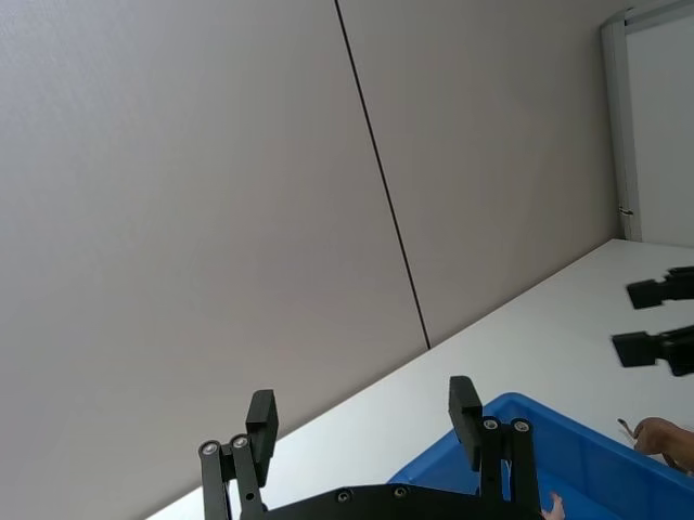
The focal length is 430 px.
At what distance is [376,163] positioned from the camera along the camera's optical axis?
0.537m

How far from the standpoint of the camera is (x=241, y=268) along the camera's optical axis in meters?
0.479

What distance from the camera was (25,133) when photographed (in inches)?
14.68

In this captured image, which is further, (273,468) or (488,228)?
(488,228)

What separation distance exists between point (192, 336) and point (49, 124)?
0.802 ft

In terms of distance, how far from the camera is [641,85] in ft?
2.101

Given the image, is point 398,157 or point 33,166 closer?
point 33,166

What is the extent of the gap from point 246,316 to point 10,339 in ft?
0.719

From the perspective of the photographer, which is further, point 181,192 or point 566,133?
point 566,133

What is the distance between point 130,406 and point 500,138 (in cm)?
58.5

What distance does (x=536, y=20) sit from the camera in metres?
0.616

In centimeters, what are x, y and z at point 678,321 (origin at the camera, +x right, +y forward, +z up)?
(40.0, 51.4, -8.2)

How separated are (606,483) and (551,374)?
18.6 cm

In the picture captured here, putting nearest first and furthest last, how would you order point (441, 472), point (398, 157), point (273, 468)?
point (441, 472) < point (273, 468) < point (398, 157)

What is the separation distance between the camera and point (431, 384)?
0.539 meters

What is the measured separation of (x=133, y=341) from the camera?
0.439 metres

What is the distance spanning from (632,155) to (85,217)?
77.5cm

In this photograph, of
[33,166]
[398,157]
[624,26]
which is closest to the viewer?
[33,166]

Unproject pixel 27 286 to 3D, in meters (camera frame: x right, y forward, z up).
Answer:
(-0.296, 0.390, -0.030)

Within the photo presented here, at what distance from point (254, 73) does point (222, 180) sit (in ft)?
0.390

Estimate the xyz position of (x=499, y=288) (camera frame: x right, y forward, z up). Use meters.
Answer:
(0.235, 0.667, -0.054)

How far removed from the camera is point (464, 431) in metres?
0.165

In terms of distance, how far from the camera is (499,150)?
24.50 inches
